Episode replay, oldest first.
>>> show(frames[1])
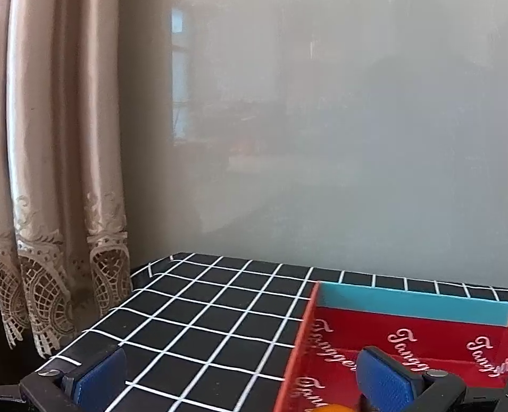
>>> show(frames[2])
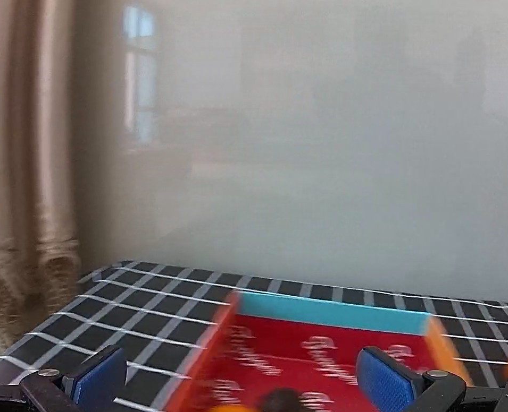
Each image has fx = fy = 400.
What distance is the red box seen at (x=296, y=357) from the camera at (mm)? 321 mm.
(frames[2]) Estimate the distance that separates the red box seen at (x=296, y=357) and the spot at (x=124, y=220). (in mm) 372 mm.
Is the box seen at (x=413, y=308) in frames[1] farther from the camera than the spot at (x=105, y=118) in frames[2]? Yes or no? No.
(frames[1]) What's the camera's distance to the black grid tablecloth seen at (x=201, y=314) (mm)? 363 mm.
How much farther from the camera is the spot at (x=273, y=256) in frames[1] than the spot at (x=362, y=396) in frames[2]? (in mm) 273 mm.
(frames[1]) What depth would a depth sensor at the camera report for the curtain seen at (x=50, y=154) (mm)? 473 mm.
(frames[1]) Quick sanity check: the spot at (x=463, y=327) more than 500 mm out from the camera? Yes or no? No.
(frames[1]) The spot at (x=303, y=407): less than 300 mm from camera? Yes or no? Yes.
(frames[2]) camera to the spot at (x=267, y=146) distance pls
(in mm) 525 mm.
